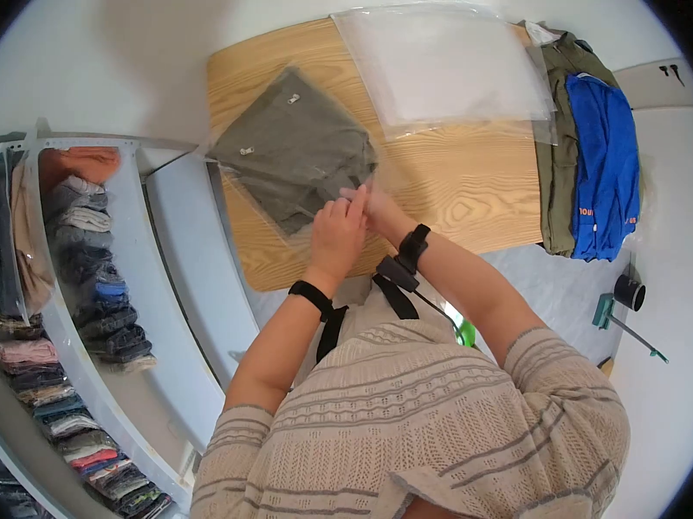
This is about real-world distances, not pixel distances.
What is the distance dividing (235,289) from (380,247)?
0.867 metres

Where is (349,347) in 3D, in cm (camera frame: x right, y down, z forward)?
(0.4, 11.6, 34.0)

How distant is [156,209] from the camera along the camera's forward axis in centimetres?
107.7

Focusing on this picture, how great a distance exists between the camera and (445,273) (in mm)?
356

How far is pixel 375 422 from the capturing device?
18.8 centimetres

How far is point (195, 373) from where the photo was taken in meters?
0.765

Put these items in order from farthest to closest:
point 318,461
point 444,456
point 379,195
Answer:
1. point 379,195
2. point 318,461
3. point 444,456

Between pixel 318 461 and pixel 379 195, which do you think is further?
pixel 379 195

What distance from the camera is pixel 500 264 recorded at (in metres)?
1.236

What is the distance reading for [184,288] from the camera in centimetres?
117.3

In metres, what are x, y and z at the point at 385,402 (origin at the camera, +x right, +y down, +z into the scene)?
(0.035, 0.123, 0.204)

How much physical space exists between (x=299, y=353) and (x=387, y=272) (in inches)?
7.19

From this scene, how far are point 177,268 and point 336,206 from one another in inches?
44.56

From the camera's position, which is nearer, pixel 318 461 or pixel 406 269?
pixel 318 461

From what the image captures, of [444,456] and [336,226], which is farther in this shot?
[336,226]

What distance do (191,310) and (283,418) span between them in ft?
4.166

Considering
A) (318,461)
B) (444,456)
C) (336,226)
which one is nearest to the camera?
(444,456)

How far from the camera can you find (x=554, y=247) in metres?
0.518

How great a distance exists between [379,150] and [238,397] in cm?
45.6

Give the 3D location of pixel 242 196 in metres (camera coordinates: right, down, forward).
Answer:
(-0.204, -0.125, 0.486)

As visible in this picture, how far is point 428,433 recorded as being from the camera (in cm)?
16.5

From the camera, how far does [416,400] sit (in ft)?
0.647

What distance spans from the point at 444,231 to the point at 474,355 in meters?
0.340
